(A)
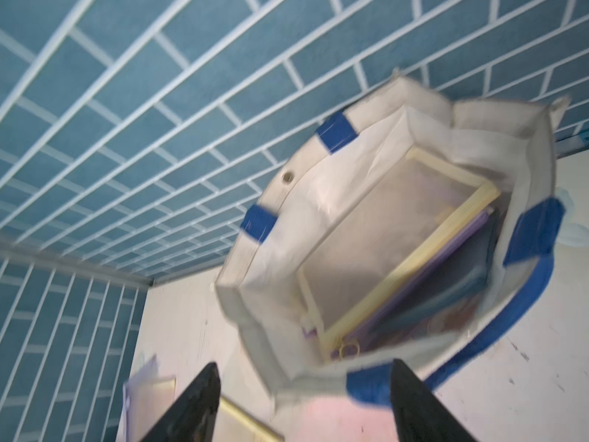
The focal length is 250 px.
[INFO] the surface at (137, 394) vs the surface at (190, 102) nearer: The surface at (190, 102).
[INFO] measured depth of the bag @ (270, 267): 12.6 inches.
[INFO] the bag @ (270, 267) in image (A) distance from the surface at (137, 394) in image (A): 21.7 inches.
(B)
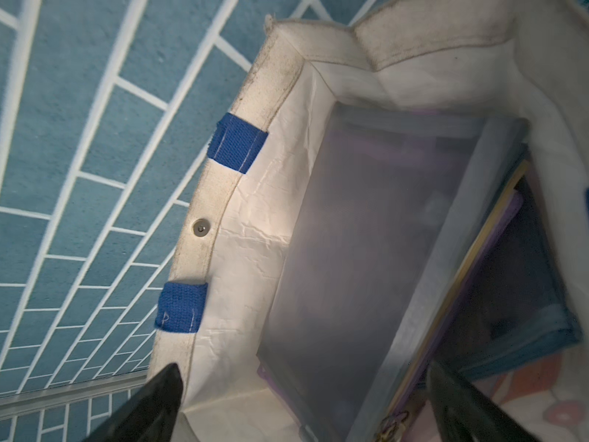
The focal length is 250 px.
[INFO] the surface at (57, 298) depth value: 12.7 inches.
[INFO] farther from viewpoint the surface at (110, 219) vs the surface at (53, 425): The surface at (53, 425).
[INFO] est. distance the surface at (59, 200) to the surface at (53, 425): 23.6 inches.
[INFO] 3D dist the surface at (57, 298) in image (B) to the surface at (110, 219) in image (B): 6.4 inches.
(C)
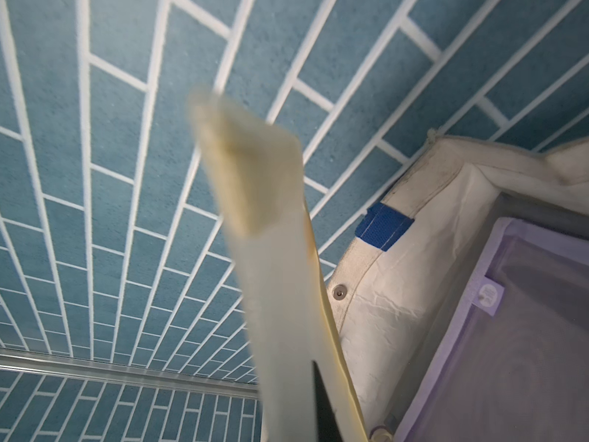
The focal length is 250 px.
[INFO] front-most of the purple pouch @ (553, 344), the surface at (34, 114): The purple pouch @ (553, 344).
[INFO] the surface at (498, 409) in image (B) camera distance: 2.6 inches.
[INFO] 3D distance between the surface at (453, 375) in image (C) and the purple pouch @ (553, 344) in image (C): 2.8 inches.
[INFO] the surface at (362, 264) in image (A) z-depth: 11.7 inches.
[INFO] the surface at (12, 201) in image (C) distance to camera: 10.0 inches.
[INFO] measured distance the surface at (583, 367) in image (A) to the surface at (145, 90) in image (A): 22.3 inches.
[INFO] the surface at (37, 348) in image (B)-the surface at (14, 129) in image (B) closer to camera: The surface at (14, 129) in image (B).
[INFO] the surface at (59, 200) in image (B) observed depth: 8.9 inches.
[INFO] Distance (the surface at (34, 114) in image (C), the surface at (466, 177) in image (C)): 12.9 inches.
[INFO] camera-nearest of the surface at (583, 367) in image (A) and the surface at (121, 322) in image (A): The surface at (583, 367) in image (A).
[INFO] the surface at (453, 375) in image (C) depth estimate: 7.3 inches.
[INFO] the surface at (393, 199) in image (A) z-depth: 12.3 inches.
